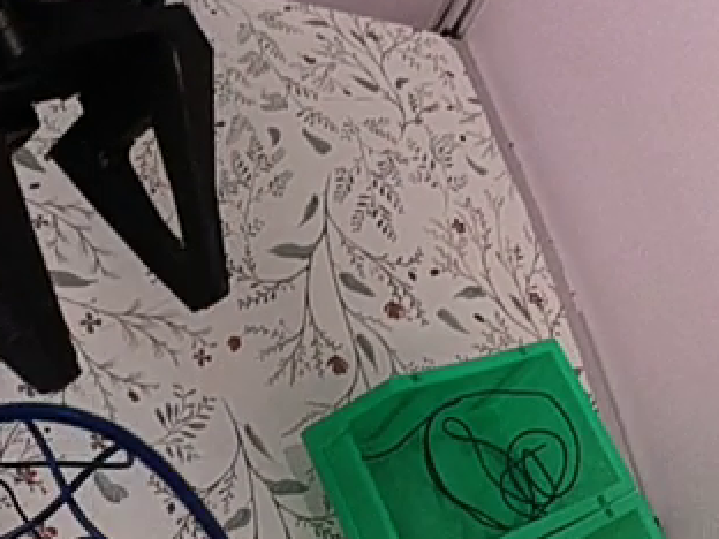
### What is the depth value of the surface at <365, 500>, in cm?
44.3 cm from the camera.

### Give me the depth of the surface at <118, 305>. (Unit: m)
0.500 m from the camera.

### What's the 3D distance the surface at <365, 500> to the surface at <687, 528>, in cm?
Around 29.1 cm, point to point.

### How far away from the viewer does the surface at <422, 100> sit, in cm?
78.5 cm.

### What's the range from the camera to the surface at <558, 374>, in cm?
Maybe 51.8 cm.

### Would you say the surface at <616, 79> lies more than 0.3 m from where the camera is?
Yes.

